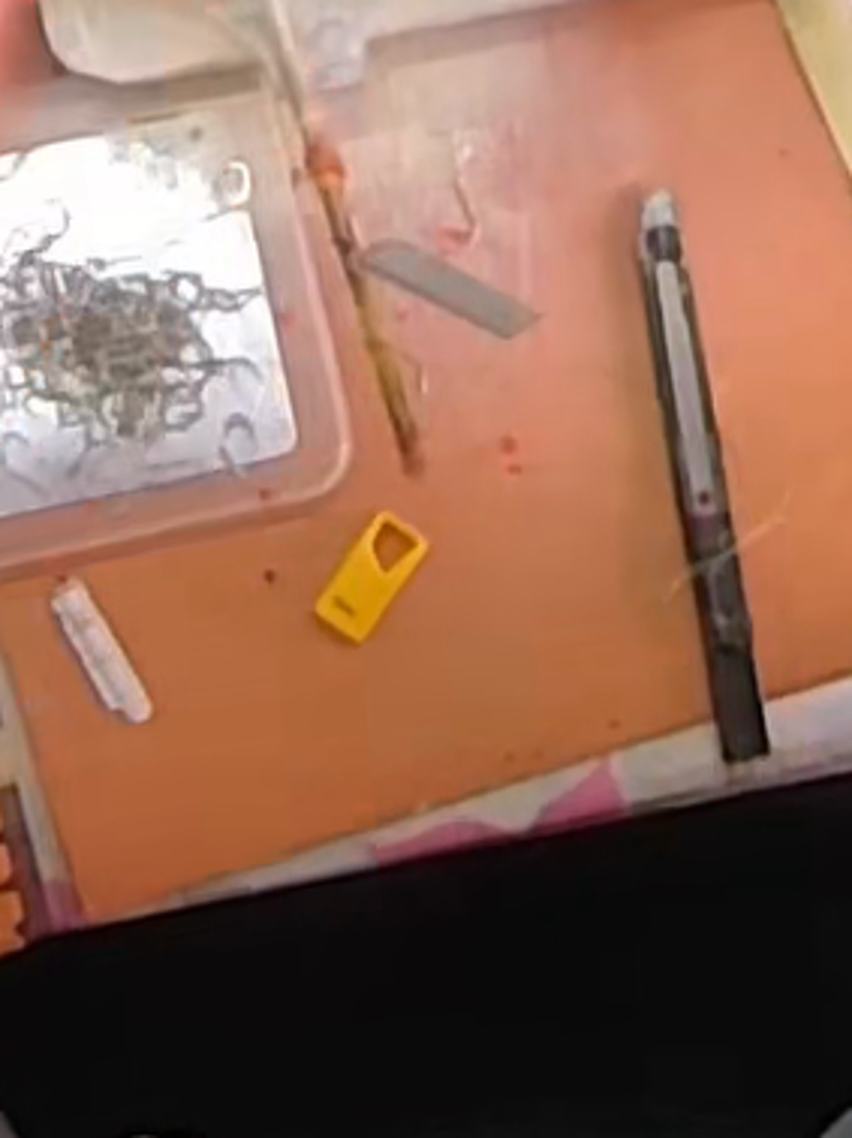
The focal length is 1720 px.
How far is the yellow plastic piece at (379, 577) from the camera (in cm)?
40.2
